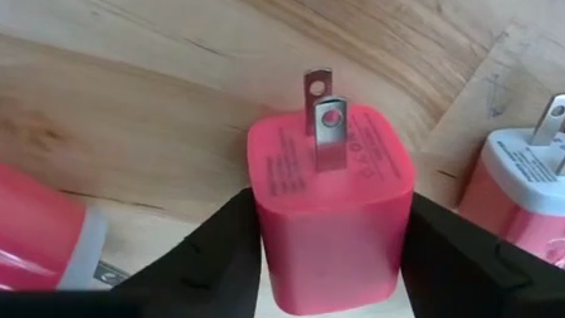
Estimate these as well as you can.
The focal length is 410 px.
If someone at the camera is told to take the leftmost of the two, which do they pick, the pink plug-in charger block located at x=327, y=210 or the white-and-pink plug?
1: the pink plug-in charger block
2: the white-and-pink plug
1
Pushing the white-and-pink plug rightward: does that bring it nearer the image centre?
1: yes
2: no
2
